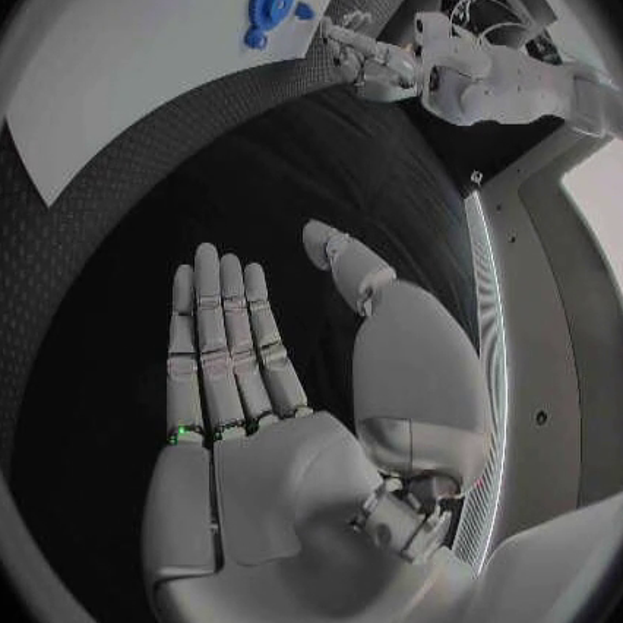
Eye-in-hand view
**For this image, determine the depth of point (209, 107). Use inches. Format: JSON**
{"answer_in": 6.8}

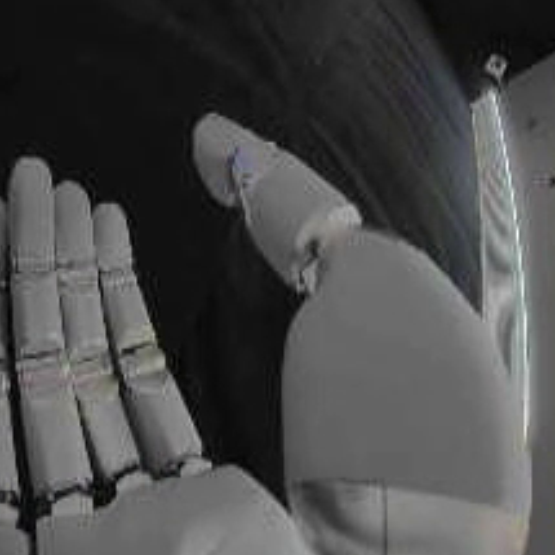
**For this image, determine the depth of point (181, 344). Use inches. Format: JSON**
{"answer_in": 23.2}

